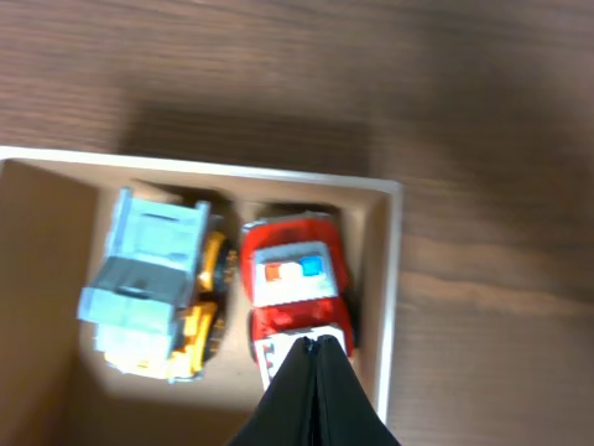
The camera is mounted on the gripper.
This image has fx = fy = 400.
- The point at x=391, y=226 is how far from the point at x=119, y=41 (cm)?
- 24.2 centimeters
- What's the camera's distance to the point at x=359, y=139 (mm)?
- 275 millimeters
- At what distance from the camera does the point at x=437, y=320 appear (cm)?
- 26.2 centimeters
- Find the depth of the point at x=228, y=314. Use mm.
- 267 millimeters
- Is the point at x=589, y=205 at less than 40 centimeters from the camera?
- yes
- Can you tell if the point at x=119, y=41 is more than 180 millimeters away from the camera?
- yes
